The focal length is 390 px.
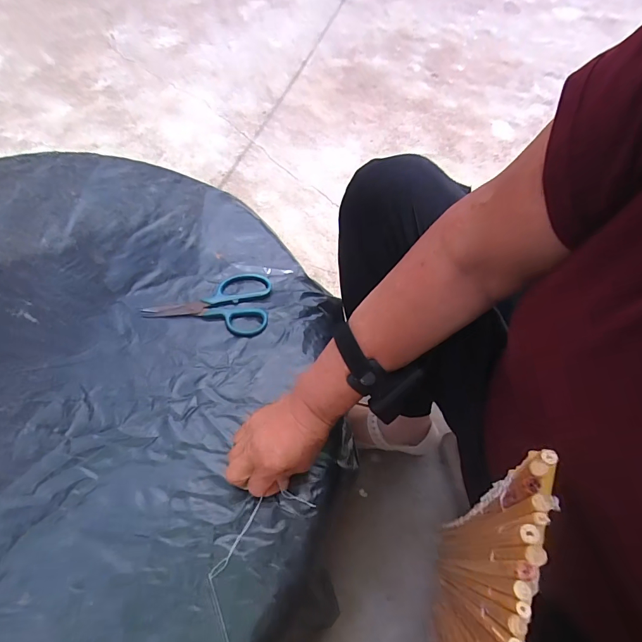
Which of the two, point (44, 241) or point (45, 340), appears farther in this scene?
point (44, 241)

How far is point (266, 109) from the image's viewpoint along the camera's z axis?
4.409ft

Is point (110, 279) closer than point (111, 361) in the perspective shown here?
No

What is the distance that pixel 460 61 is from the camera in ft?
5.260

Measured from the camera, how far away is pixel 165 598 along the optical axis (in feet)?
1.248

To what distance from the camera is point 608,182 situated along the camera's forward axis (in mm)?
217

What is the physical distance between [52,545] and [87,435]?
11.6cm

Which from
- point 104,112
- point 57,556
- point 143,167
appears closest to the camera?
point 57,556

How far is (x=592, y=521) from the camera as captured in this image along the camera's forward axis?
0.963 ft

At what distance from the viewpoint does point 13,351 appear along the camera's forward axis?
503mm

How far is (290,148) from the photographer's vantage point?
1.223 metres

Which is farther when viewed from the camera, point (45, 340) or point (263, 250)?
point (263, 250)

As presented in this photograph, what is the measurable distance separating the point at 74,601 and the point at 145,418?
191 mm

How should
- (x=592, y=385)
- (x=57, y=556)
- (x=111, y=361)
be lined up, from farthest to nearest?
(x=111, y=361), (x=57, y=556), (x=592, y=385)

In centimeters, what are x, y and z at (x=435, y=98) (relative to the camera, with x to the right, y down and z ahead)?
(40.2, -78.1, 143.4)

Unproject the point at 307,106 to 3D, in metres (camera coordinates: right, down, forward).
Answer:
(-0.049, -0.728, 1.367)

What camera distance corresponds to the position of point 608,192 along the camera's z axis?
0.219m

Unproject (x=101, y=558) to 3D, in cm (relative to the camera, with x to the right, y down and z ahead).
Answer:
(-22.8, 24.6, 39.2)

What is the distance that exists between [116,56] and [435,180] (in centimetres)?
157.3

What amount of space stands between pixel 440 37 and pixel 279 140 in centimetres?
99.1

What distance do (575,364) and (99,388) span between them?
0.507 m

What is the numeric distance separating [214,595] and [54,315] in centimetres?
41.7

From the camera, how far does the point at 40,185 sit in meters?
0.665
